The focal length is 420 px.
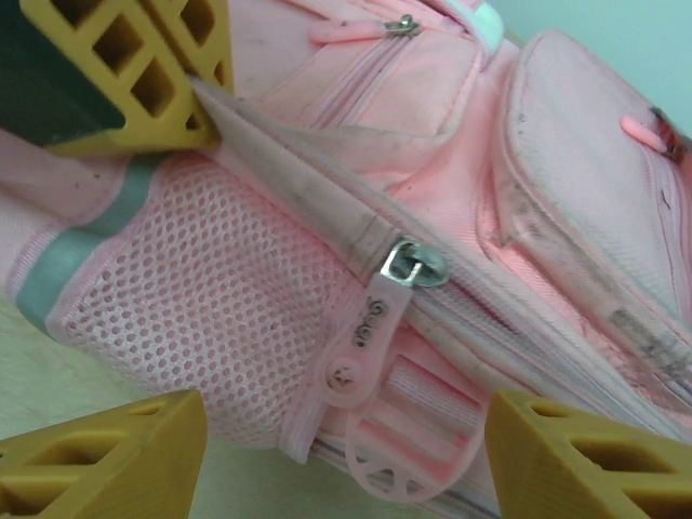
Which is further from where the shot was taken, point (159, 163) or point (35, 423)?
point (35, 423)

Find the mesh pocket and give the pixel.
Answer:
[185, 292]

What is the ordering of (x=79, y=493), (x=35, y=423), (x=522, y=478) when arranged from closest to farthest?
(x=79, y=493)
(x=522, y=478)
(x=35, y=423)

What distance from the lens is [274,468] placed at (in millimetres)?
172

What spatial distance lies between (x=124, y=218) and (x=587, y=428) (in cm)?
9.1

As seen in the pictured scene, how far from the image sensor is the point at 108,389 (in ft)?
0.56

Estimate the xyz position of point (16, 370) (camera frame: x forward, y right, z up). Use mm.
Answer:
(163, -129, -44)

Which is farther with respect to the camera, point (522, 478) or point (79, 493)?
point (522, 478)

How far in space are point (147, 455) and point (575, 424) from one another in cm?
7.5

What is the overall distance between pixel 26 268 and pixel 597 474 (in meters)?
0.10

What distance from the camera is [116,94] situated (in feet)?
0.22

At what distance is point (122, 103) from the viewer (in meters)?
0.07

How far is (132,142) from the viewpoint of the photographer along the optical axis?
7.0 cm

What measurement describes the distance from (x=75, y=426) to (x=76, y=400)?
0.364 feet

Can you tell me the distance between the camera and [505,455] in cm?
8.5

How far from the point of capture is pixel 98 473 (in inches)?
2.39

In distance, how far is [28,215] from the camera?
0.07 m

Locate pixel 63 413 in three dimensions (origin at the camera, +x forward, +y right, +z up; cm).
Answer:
(16.1, -10.9, -6.0)
